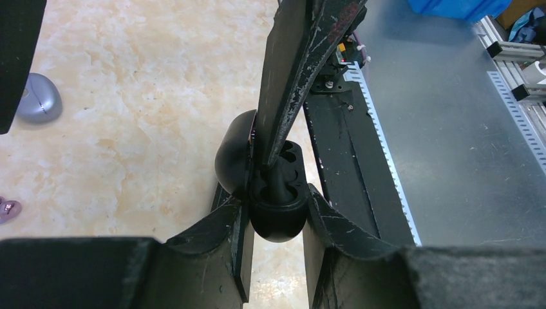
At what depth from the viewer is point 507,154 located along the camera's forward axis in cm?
52.9

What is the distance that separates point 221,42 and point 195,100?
0.126 meters

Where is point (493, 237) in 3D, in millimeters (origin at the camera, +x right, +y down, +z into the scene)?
(343, 132, 436)

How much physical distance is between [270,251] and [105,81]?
1.042 feet

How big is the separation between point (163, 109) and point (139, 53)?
104mm

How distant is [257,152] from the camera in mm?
110

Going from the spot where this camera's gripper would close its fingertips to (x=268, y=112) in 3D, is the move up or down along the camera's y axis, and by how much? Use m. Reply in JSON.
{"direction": "up", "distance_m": 0.035}

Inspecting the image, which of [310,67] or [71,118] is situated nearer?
[310,67]

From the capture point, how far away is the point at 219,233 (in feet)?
0.266

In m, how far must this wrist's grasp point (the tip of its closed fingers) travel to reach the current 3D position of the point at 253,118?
0.041

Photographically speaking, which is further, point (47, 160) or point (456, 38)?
point (456, 38)

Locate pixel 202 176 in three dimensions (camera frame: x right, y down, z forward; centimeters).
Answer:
(-9.7, 2.9, 35.9)

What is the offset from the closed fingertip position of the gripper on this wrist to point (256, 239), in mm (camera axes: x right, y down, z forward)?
(-26, 86, 196)

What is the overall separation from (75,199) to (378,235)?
382 mm

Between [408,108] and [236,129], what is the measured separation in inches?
18.45

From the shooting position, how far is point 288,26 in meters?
0.095

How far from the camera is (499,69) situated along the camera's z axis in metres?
0.647

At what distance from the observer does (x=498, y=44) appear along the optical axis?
0.648 metres

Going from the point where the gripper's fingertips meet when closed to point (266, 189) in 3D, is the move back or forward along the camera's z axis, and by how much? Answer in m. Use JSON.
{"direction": "back", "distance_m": 0.041}

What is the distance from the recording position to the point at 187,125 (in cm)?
38.4

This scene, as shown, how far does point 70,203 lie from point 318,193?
310 millimetres

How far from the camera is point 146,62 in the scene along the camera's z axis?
0.408 meters

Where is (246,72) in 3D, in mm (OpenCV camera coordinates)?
(-51, -133, 450)

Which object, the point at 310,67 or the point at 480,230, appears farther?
the point at 480,230

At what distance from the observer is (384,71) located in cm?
53.6

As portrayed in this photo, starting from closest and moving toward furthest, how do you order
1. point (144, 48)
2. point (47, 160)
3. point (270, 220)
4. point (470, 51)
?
point (270, 220), point (47, 160), point (144, 48), point (470, 51)

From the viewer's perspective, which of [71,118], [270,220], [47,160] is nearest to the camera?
[270,220]
